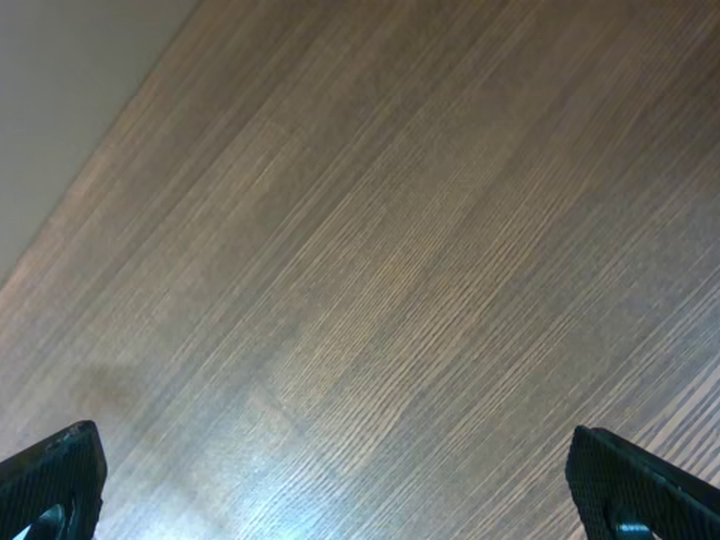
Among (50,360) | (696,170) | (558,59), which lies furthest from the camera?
(50,360)

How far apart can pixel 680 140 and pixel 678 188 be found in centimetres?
3.2

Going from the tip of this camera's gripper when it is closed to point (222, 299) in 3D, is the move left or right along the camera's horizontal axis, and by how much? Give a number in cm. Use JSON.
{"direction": "left", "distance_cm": 11.0}

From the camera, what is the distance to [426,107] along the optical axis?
0.37 meters

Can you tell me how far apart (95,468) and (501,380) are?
0.27m

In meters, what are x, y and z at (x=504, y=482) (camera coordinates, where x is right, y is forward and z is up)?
(0.092, 0.309, -0.134)

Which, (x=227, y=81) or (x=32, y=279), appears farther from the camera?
(x=32, y=279)

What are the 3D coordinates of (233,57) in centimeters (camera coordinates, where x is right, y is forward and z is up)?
(-11.6, 43.9, 19.4)

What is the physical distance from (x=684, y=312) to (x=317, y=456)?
257mm

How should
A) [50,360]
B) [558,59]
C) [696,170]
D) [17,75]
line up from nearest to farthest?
[696,170] < [558,59] < [17,75] < [50,360]

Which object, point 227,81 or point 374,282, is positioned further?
point 227,81

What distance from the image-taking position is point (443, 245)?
0.35 m

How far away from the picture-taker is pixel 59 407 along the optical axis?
430 mm

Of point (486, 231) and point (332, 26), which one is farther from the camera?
point (332, 26)

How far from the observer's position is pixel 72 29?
399 millimetres

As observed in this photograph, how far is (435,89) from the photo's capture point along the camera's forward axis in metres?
0.37

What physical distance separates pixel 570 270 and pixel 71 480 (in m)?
0.30

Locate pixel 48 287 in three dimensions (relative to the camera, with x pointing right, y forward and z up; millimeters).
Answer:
(-300, 459, -17)

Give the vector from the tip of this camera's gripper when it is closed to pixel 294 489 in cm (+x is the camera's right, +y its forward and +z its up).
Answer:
(-4.5, 25.5, -12.4)

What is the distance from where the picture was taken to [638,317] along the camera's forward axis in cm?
30.3

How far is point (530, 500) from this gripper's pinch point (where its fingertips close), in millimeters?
258

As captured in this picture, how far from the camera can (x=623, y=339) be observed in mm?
303

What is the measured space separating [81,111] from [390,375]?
37.2 centimetres

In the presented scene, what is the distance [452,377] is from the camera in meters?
0.33

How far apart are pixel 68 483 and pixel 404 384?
0.901ft

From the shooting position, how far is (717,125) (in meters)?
0.31

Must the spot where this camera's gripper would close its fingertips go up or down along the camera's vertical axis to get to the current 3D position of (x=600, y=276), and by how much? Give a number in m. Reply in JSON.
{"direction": "up", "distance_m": 0.030}
